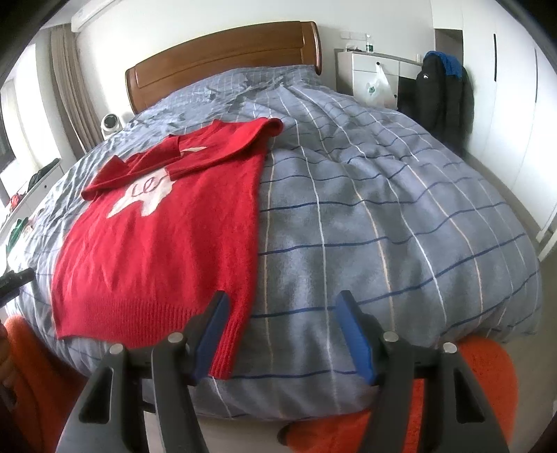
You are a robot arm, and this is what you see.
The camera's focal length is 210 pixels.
In this image, point [351, 74] is behind point [374, 251] by roughly 1005 millimeters.
Point [388, 246] sits 161 millimeters from the camera.
Of point [386, 280] and point [188, 256], the one with the larger depth is point [188, 256].
The distance from point [374, 251] to point [351, 74] is 1643 millimeters.
Along the camera's viewing axis, point [236, 362] is 133 millimeters out.
